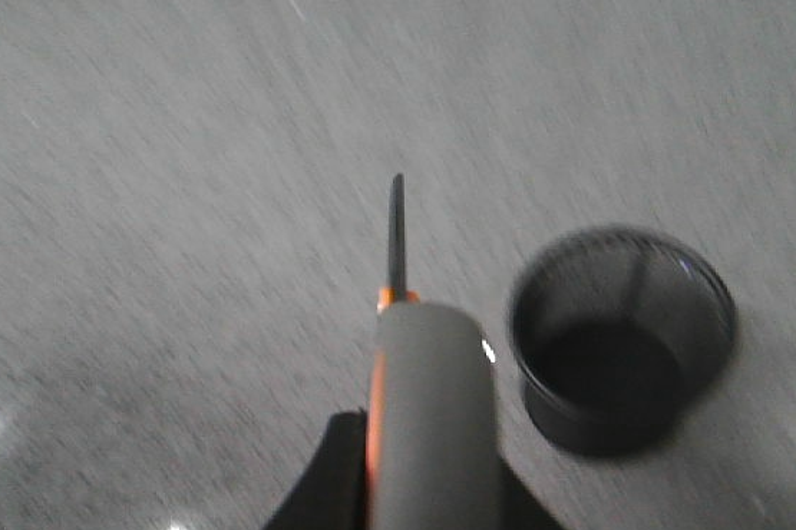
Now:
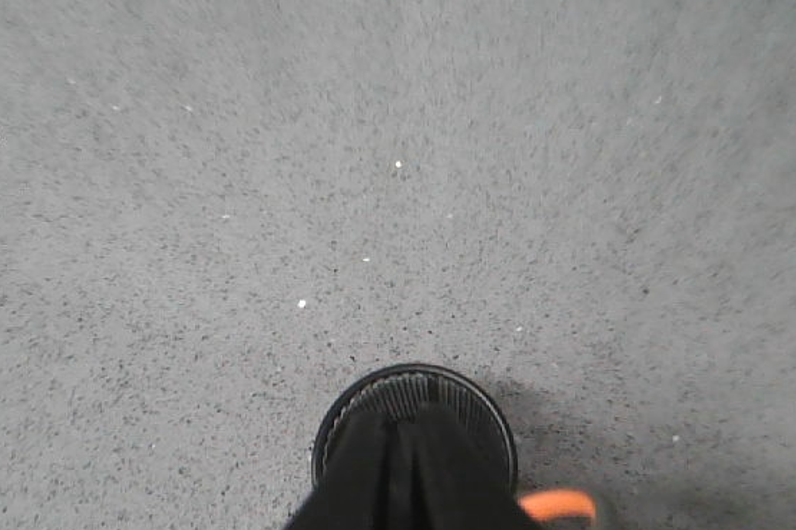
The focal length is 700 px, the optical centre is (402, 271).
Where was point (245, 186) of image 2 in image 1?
[444, 101]
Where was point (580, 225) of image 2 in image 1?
out of view
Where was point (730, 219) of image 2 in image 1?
out of view
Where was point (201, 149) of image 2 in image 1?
[403, 66]
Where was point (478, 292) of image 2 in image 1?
[685, 216]
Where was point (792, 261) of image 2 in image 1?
out of view
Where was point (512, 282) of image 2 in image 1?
[725, 208]
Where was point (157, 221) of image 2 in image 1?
[356, 128]
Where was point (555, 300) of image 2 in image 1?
[775, 229]
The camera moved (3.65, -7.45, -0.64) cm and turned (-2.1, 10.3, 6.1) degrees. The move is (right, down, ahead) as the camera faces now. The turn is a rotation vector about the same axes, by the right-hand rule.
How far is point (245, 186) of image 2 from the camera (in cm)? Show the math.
In image 1: (444, 101)
Lens distortion: small
Corrected for the turn = (444, 101) rotated by (2.1, -10.3, -6.1) degrees = (298, 75)
Parallax in y = 75 - 186 = -111 px
Pixels from centre = 75 - 271 = -196 px
Depth = (focal length * move down - pixels from centre * move ahead) / parallax = (700 * (-7.45) - (-196) * (-0.64)) / (-111) = (-5215 - 125.44) / (-111) = -5340.44 / (-111) = 48.1 cm
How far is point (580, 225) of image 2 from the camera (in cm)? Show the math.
In image 1: out of view, so can't triangulate
Depth: about 45.4 cm
